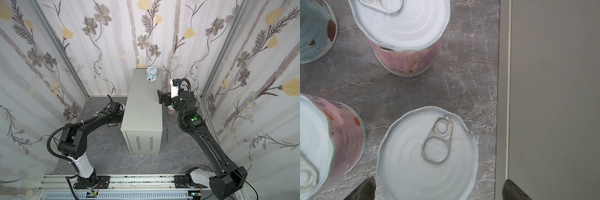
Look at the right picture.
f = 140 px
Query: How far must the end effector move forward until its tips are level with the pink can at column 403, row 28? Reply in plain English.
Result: Only counting the approach direction, the pink can at column 403, row 28 is forward of the fingertip plane by 0.057 m.
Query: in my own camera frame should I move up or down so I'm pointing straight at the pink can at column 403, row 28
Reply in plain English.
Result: Judging by the wrist camera, the tool tip reaches alignment with the pink can at column 403, row 28 by moving up.
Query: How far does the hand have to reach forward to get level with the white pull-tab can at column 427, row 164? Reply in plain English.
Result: The forward distance from the fingertips along the gripper's pointing direction to the white pull-tab can at column 427, row 164 is 0.011 m.
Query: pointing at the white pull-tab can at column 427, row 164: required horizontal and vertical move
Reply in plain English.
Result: To face the white pull-tab can at column 427, row 164 head-on, the hand should translate 0.007 m left and 0.008 m up.
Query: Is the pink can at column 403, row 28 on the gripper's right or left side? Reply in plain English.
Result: Relative to my fingers, the pink can at column 403, row 28 is on my left.
